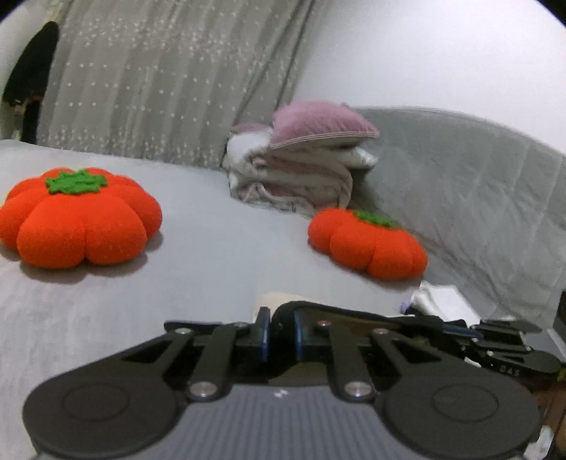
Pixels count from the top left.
- depth at the point at [490, 257]: 636 mm
- the point at [234, 264] camera depth: 562 mm
- depth to the point at [439, 289]: 556 mm
- camera-to-point at [363, 68] distance: 1437 mm
- direct distance the point at [389, 168]–the point at [363, 68]: 947 mm
